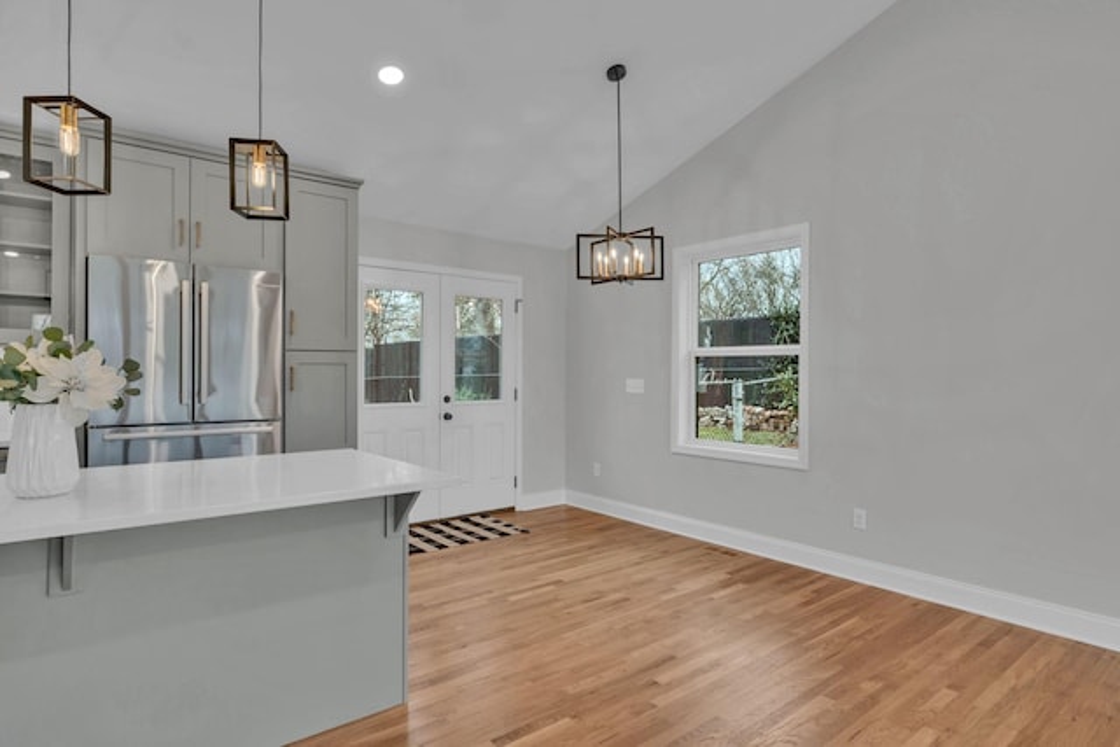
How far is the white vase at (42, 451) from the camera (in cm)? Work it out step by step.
Edges: (42, 404), (42, 498)
Physical span ≈ 26.5 cm
Span in pixels = 498 - 404 = 94 px
Focal length ≈ 650 px
Distance = focal length × physical span / span in pixels = 650 × 26.5 / 94 = 183.2 cm
